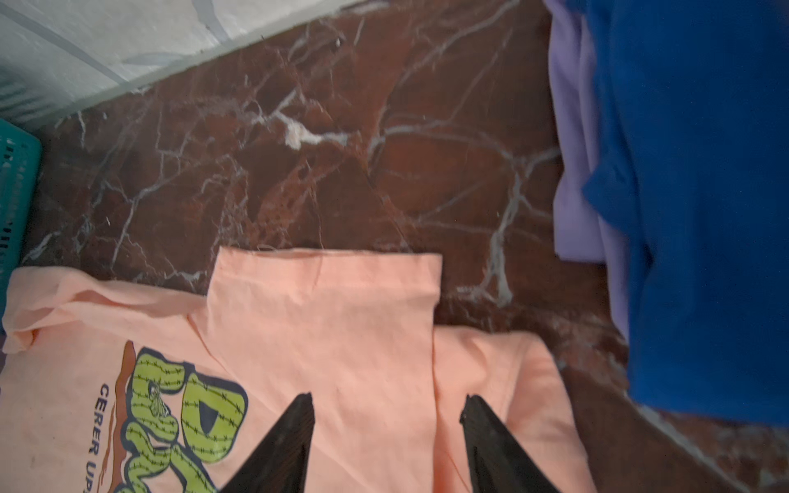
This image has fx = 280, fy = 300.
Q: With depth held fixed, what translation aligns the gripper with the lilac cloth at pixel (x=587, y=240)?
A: The move is 4.2 inches to the right and 1.0 inches up.
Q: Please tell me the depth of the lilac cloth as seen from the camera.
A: The depth is 5.7 inches.
